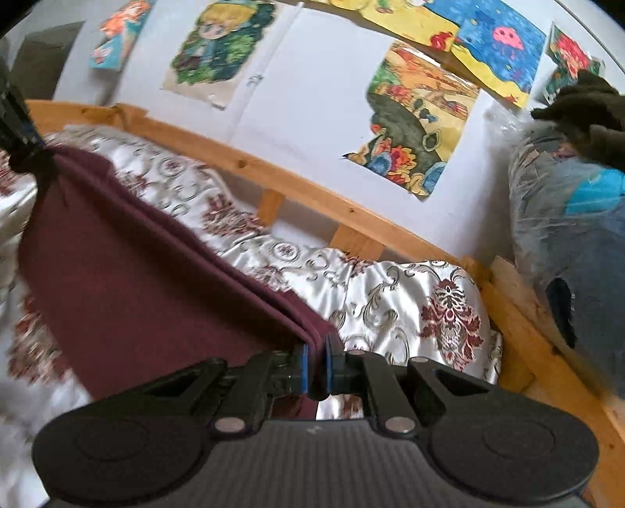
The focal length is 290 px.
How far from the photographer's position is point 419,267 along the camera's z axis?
55.3cm

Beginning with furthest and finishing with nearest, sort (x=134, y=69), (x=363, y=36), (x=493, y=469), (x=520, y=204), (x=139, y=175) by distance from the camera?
(x=134, y=69)
(x=363, y=36)
(x=139, y=175)
(x=520, y=204)
(x=493, y=469)

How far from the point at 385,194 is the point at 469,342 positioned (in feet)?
1.36

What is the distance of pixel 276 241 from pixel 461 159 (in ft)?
1.67

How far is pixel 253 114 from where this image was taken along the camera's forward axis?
26.51 inches

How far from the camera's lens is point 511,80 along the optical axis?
52.5cm

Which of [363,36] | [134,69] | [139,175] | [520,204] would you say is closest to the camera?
[520,204]

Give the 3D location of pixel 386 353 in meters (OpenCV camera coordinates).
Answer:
(0.103, 0.119, 0.408)

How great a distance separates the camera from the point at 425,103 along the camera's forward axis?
606 mm

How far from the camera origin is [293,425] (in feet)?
0.19

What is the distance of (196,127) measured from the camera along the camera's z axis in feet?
2.29

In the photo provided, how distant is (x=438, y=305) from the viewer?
1.582ft

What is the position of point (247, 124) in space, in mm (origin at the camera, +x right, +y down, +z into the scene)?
(-183, -390, 685)

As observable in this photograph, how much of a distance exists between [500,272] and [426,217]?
236 mm

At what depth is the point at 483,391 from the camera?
2.61 inches

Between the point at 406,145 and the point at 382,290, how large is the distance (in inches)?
15.20

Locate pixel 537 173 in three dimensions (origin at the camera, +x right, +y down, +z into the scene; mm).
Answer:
(423, -189, 412)

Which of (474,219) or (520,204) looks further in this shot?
(474,219)

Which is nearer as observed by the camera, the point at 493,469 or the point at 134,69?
the point at 493,469

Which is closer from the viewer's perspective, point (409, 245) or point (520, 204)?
point (520, 204)

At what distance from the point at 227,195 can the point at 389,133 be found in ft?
1.41

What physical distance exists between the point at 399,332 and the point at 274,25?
2.703ft

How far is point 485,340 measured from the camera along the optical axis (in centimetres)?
46.7
